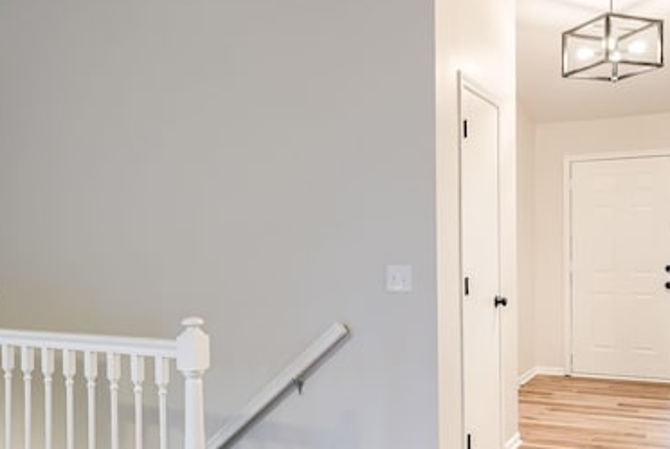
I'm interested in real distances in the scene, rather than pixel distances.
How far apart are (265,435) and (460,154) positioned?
171 cm

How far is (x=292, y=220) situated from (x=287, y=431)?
1.05 m

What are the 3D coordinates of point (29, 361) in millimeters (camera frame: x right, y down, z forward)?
(-1187, 535, 2786)

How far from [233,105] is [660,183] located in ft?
14.2

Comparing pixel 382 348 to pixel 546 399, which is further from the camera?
pixel 546 399

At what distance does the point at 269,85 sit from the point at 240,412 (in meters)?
1.66

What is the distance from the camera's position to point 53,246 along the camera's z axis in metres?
4.36

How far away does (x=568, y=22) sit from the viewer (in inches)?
196

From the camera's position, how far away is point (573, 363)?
21.8 feet

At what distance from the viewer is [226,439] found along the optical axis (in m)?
3.64

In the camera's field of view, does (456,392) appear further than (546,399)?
No

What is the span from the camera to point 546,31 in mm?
5155

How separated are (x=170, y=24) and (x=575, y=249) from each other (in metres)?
4.39

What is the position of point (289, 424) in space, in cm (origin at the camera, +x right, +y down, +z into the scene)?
(-23, 100, 350)

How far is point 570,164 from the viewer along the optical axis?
6695mm

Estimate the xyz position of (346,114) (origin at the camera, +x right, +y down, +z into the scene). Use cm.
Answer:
(6, -52, 340)

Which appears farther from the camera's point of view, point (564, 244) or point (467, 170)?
point (564, 244)

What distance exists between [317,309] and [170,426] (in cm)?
122

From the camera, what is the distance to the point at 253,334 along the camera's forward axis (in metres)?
3.64

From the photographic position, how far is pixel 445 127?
329cm

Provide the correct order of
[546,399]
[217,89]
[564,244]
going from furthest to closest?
[564,244], [546,399], [217,89]

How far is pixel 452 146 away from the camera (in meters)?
3.37

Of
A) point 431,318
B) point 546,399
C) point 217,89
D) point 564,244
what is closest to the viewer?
point 431,318
